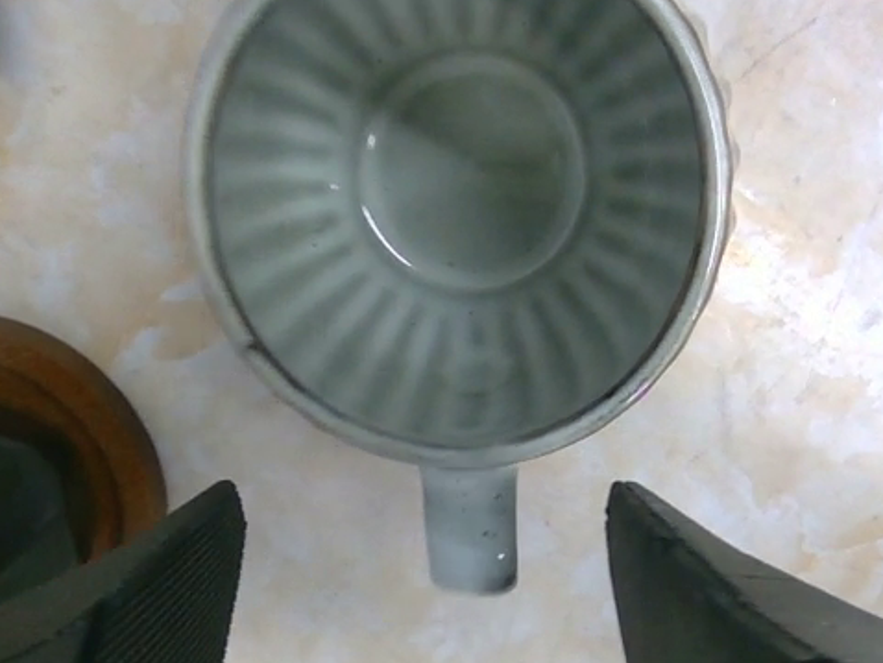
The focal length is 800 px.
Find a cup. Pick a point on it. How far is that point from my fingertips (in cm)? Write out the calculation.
Where the fingertips would meet: pixel (425, 504), depth ~ 14.9 cm
Cup: pixel (459, 168), depth ~ 19.2 cm
Ahead = object depth - fingertip depth = 19.2 - 14.9 = 4.3 cm
Right of the fingertips ~ 0.8 cm
Down from the fingertips ~ -7.5 cm
Distance = sqrt(ahead**2 + right**2 + down**2) = sqrt(4.3**2 + 0.8**2 + (-7.5)**2) = 8.7 cm
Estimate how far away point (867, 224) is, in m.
0.197
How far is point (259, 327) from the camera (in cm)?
13.5
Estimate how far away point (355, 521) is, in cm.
23.7
